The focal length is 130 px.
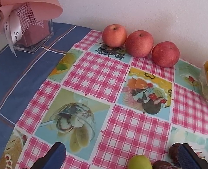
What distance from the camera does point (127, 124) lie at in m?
0.24

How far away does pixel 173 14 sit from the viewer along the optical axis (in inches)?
12.20

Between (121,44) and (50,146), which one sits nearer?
(50,146)

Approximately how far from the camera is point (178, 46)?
14.36 inches

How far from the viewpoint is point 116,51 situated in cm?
37.1

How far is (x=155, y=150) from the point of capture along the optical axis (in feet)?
0.68

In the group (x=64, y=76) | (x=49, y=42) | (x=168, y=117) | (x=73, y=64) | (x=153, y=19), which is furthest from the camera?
(x=49, y=42)

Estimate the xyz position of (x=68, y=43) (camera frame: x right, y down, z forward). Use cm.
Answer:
(-10.9, -12.6, 38.4)

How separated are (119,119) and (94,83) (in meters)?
0.10

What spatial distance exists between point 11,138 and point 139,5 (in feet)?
1.49

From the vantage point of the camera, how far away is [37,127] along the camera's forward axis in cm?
22.3

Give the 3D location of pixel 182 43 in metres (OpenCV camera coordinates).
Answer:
(0.237, -0.136, 0.354)

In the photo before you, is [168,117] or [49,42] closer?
[168,117]

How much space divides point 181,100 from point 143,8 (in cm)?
27.7

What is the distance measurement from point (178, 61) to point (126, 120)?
273 millimetres

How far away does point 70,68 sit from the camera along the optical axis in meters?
0.31

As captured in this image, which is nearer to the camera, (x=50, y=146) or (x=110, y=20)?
(x=50, y=146)

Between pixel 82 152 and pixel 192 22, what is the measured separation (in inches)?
16.69

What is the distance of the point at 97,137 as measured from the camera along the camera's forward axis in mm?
219

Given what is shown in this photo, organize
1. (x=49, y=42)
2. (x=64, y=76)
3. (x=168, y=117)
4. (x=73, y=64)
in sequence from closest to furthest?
1. (x=168, y=117)
2. (x=64, y=76)
3. (x=73, y=64)
4. (x=49, y=42)

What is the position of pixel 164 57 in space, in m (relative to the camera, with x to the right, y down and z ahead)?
(0.151, -0.073, 0.314)

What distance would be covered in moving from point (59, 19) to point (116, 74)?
349mm

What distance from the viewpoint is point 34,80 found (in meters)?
0.29
